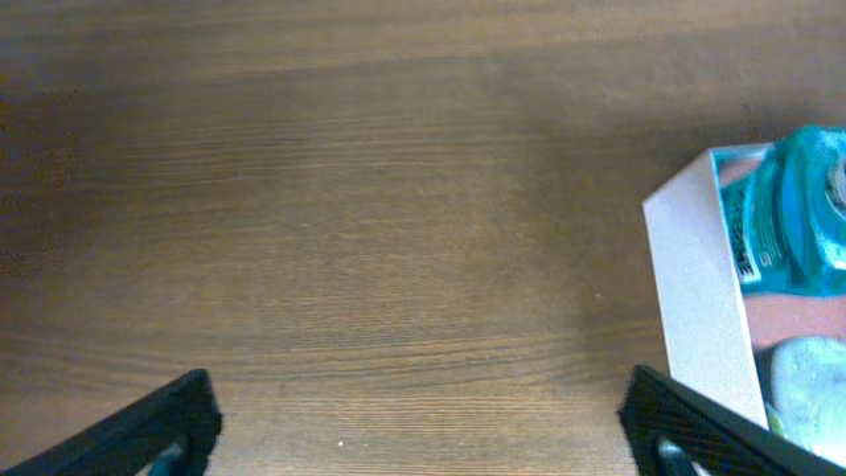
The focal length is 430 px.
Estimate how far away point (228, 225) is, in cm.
35.5
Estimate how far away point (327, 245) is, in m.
0.341
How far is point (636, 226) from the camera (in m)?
0.320
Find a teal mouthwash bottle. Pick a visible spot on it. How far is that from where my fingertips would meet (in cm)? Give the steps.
Where the fingertips would meet: at (419, 390), depth ≈ 9.5 cm
Teal mouthwash bottle: at (785, 202), depth ≈ 19.0 cm
Forward = object depth − fingertip depth = 19.0 − 9.5 = 9.5 cm
Right of the fingertips ≈ 16.3 cm
Down from the fingertips ≈ -5.0 cm
Total distance = √(forward² + right² + down²) = √(9.5² + 16.3² + (-5.0)²) = 19.5 cm
